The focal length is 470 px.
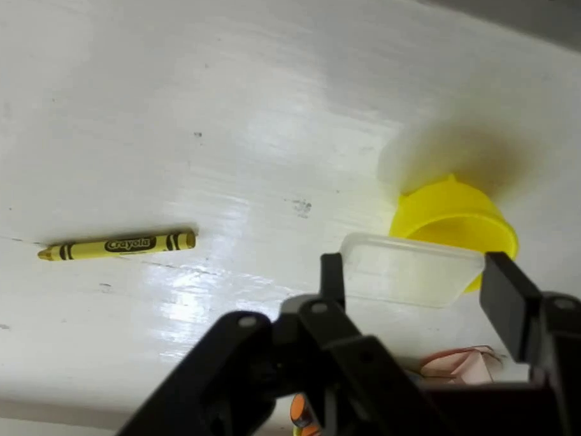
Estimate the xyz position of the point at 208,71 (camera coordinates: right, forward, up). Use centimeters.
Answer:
(-3.2, 18.9, 5.8)

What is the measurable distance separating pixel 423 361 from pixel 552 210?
0.164 m

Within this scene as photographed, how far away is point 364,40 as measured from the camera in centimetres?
17.5

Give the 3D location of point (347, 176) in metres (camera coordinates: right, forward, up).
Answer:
(0.028, 0.223, 0.020)

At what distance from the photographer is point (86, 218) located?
0.254m

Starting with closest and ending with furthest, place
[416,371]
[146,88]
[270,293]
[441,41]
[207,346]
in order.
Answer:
[207,346] < [441,41] < [146,88] < [270,293] < [416,371]

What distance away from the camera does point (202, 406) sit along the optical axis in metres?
0.090

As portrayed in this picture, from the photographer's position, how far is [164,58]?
0.186 meters

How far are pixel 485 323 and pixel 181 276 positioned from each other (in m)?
0.202

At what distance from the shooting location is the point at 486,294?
0.157 m

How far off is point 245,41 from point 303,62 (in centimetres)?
2.3

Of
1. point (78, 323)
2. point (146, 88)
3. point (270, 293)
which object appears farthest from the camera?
point (78, 323)

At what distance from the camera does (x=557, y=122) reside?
7.64 inches

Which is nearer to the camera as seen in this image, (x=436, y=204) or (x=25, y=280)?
(x=436, y=204)

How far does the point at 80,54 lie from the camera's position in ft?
0.616

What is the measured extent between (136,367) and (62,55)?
253mm

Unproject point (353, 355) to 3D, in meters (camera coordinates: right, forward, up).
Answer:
(0.013, 0.096, -0.028)

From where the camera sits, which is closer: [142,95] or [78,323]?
[142,95]

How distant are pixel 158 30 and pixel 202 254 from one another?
0.420 feet

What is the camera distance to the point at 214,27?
0.578ft

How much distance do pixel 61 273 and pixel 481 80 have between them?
252mm

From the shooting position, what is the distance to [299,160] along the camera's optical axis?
0.715ft

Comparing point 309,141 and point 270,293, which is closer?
point 309,141
